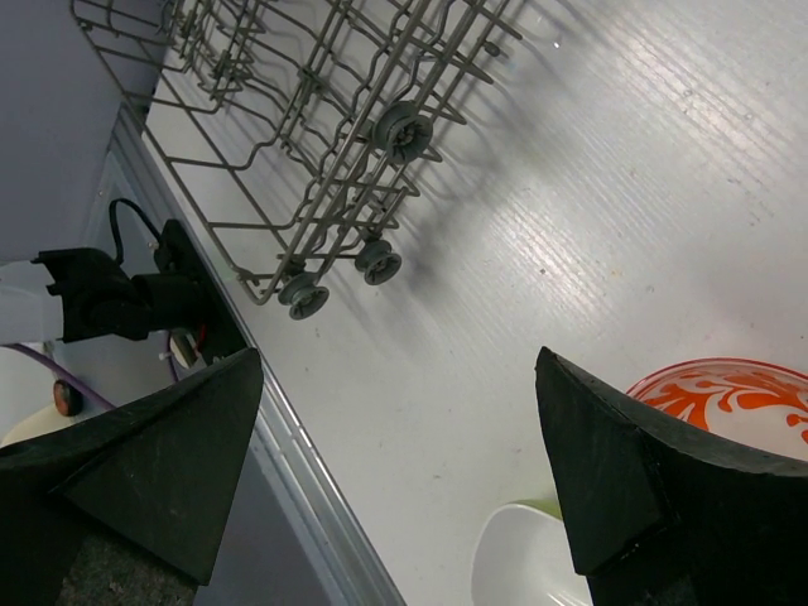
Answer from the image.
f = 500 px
How far is the rack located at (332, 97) in front of your fingers, counting only the direction they point? In m, please.
0.305 m
To center the gripper on the small wheel located at (376, 261), go left or right?
Left
hand lined up w/ the rack to within 0.05 m?
No
how much do we shift the wrist sideways to center the fingers on the red-orange patterned bowl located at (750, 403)
In m, please.
0.164 m to the right
